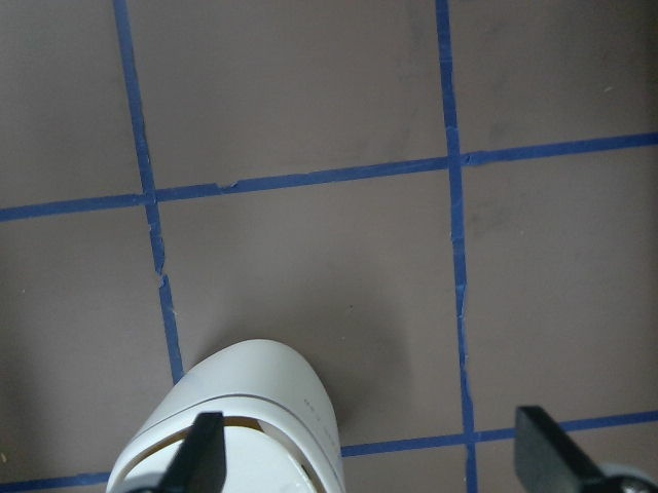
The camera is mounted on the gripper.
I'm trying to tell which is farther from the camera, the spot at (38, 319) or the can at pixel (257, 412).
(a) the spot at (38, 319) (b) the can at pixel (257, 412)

a

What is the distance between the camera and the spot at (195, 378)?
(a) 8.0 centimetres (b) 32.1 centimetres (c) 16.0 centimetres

b

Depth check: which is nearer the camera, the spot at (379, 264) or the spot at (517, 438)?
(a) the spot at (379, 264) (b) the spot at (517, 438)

b

